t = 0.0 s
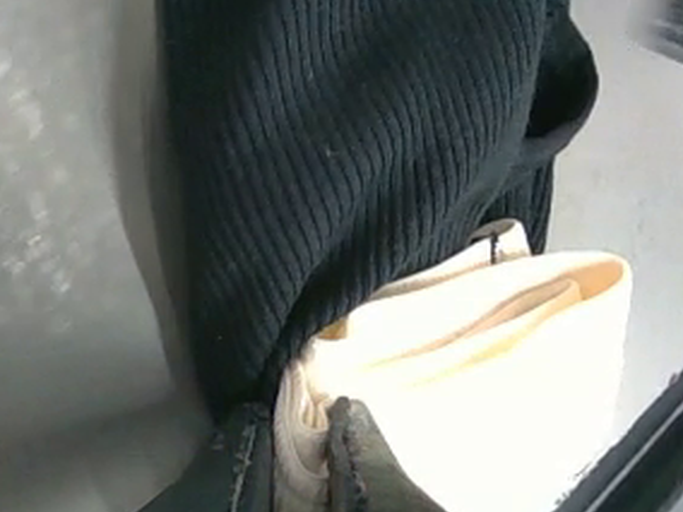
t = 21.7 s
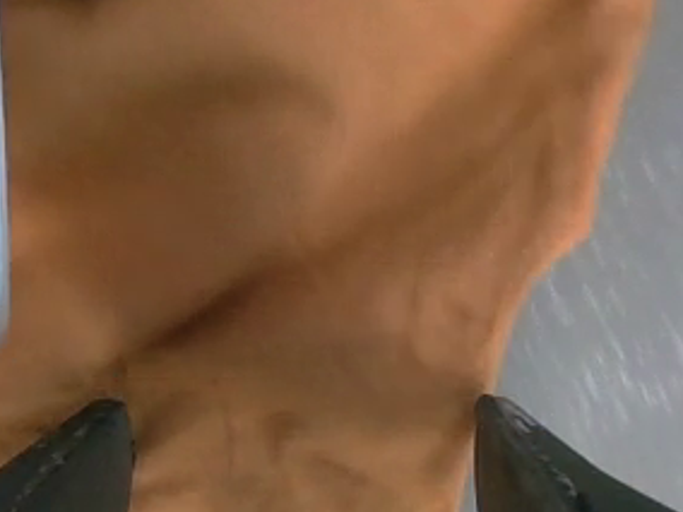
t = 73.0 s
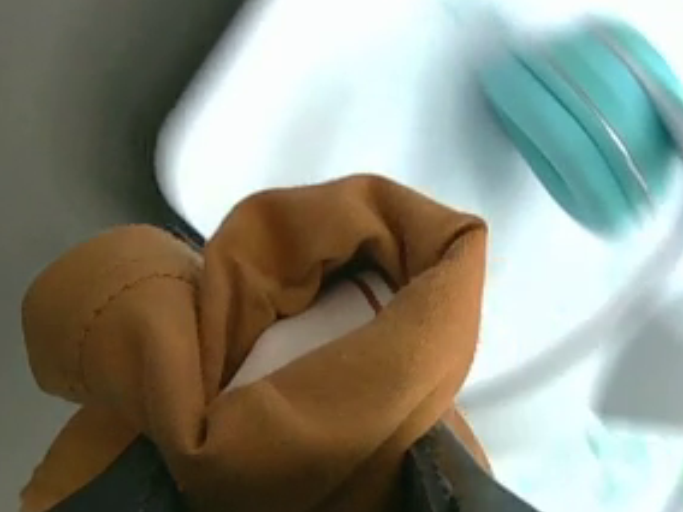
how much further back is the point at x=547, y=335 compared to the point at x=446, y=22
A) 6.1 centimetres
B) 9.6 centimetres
A
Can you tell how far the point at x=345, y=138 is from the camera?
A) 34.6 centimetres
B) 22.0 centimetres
A
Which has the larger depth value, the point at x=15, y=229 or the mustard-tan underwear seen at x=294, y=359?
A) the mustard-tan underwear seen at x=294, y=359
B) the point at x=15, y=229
B
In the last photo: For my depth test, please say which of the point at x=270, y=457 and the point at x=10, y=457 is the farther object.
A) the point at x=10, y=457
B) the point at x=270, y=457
A
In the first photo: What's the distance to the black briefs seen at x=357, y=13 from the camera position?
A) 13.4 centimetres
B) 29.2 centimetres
A
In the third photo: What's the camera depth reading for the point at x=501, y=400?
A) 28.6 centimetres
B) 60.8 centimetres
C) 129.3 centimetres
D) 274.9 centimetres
A
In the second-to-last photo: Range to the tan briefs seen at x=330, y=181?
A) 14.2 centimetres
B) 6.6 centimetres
A
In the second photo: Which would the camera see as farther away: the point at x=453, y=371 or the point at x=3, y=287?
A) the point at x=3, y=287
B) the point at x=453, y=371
B
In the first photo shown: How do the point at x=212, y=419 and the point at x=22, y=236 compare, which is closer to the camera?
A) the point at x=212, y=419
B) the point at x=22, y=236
B
